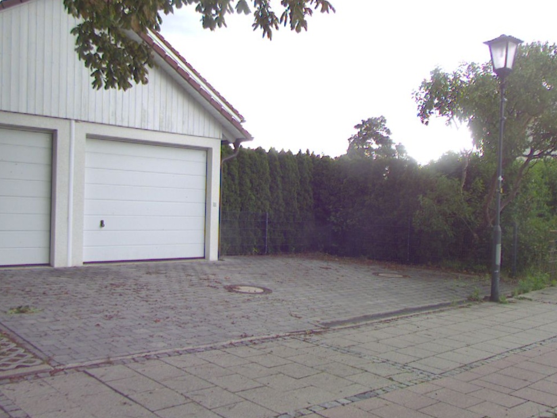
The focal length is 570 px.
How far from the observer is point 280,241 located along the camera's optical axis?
49.5 feet

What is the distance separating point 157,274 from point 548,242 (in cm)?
840

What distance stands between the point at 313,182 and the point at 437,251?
406 centimetres

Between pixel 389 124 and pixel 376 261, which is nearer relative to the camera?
pixel 376 261

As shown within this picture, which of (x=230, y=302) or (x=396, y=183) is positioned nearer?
(x=230, y=302)

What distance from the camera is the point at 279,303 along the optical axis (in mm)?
7878

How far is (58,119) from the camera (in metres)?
9.52

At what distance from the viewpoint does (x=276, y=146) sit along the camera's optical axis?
15.8 metres

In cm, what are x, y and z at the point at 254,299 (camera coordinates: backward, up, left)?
(-809, -124, 35)

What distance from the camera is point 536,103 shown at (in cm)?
1109

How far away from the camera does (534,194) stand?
14714 millimetres

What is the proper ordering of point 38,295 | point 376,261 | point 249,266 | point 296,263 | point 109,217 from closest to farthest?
point 38,295 < point 109,217 < point 249,266 < point 296,263 < point 376,261

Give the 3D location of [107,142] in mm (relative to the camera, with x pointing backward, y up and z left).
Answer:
(-10357, 1177, 3173)

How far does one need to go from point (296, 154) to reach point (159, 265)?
6923 millimetres

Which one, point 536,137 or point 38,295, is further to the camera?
point 536,137

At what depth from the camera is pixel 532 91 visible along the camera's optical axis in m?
11.3

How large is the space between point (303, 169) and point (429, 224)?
14.1 ft

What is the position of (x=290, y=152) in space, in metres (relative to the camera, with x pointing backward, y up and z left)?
(-15.83, 1.51, -0.31)

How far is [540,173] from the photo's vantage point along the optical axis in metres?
14.8

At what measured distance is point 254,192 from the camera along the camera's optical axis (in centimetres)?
1468

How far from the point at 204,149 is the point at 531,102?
6.34 metres

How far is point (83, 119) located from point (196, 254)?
11.7ft

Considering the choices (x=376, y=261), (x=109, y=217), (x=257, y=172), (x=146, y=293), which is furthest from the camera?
(x=257, y=172)
